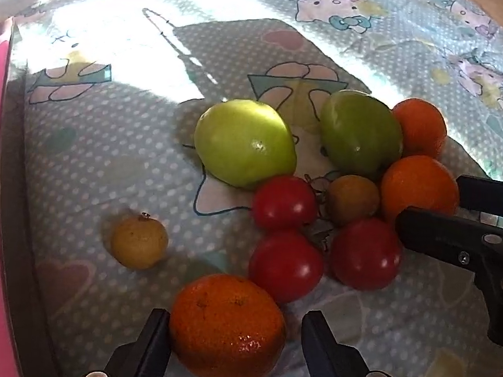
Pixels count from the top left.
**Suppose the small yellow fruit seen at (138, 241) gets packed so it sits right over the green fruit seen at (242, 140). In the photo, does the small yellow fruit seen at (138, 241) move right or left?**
right

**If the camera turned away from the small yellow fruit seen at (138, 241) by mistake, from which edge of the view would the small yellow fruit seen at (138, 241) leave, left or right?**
left

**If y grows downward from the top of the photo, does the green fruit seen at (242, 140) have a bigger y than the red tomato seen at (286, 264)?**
no

